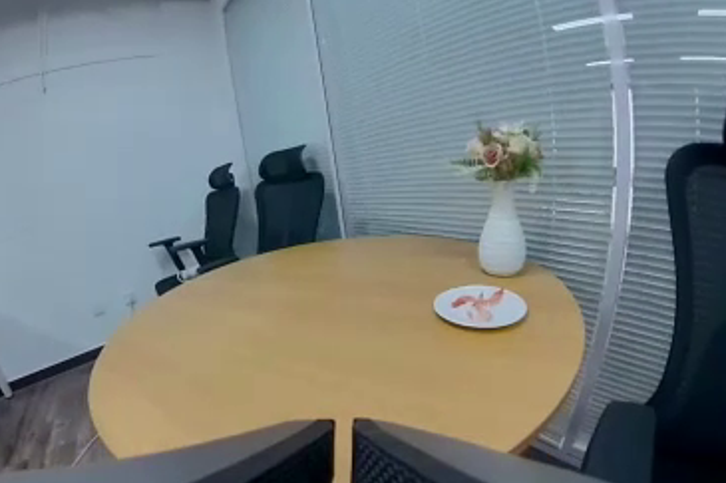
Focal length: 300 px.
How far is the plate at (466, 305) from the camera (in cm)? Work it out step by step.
True span ≈ 15.3 cm
Edges: (434, 308), (526, 308)
Span in the image = 526 - 434 = 92 px
Distance from the camera = focal length * true span / span in the image = 300 * 15.3 / 92 = 49.9 cm
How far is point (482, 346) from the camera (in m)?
0.39
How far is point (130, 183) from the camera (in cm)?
187.6
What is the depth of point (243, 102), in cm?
191.2
